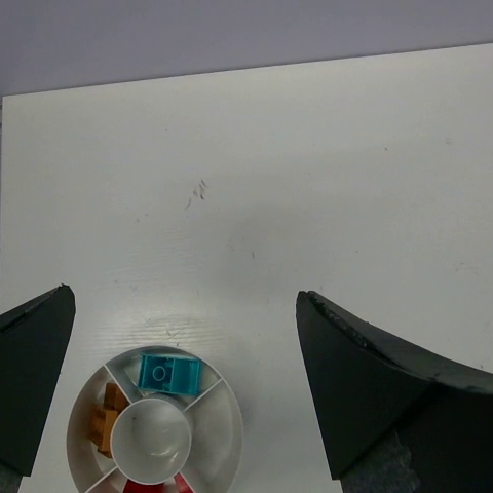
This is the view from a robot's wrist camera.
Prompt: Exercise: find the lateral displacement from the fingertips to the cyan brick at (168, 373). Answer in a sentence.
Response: For the fingers to line up with the cyan brick at (168, 373), the hand should shift 2.3 centimeters left.

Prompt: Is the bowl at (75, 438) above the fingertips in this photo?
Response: No.

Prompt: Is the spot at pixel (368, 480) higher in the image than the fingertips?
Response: No.

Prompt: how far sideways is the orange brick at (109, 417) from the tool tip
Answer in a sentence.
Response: To be in line with the orange brick at (109, 417), the fingertips should slide 7.1 centimeters left.

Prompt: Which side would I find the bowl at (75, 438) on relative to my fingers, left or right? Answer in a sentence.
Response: In this image, the bowl at (75, 438) sits on the gripper's left.

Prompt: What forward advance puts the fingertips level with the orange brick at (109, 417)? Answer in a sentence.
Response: Along the gripper's pointing direction, the orange brick at (109, 417) lies ahead of the fingertips by 2.3 centimeters.

